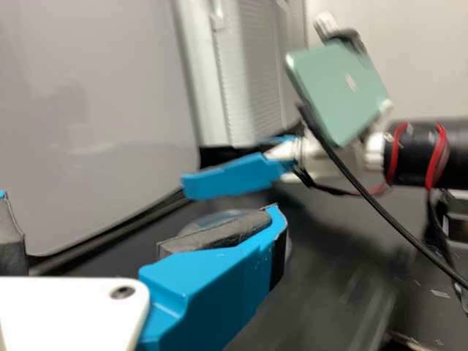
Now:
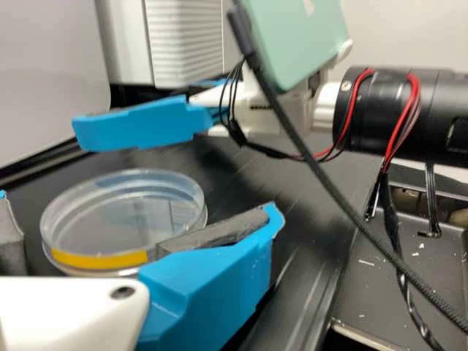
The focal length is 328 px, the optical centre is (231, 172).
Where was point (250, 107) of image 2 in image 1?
[314, 158]
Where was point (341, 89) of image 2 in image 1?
[385, 138]
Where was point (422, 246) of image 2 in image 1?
out of view
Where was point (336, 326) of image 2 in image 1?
[409, 343]
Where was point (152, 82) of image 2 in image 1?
[230, 144]
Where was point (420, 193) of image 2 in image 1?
out of view
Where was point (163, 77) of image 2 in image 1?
[237, 138]
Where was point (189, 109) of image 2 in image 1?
[267, 163]
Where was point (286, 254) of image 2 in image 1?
[353, 270]
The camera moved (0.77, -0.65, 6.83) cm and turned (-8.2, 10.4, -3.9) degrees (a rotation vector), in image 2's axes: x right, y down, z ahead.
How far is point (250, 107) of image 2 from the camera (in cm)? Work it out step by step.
Same point in image 1: (314, 158)
Lens distortion: small
With the camera's turn undone = (314, 158) rotated by (8.2, -10.4, 3.9) degrees = (256, 115)
Shift in y = 115 - 107 = 8 px, too small to triangulate
Depth ≈ 22.7 cm
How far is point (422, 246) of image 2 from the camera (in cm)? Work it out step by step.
Same point in image 1: out of view, so can't triangulate
Depth ≈ 42.7 cm
